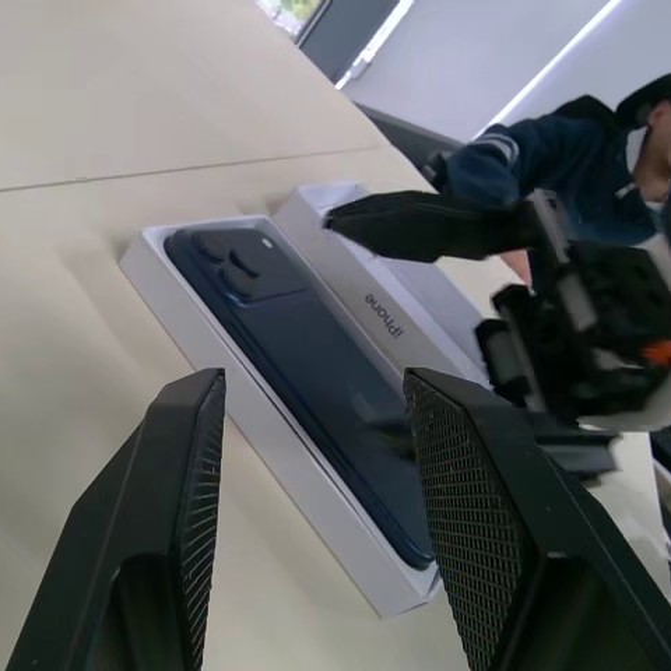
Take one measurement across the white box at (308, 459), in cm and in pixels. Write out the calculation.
Actual size ≈ 16.9 cm
Endpoints: (141, 235), (417, 604)
Size in pixels = √((417 - 141)² + (604 - 235)²) = 461 px
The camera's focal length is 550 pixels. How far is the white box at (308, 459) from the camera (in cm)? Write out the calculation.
Depth = focal length × actual size / size in pixels = 550 × 16.9 / 461 = 20.2 cm
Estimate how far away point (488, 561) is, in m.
0.07
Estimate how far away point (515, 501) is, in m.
0.06
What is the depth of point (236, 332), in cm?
21.4
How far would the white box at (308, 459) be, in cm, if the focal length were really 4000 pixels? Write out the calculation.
Depth = focal length × actual size / size in pixels = 4000 × 16.9 / 461 = 146.6 cm
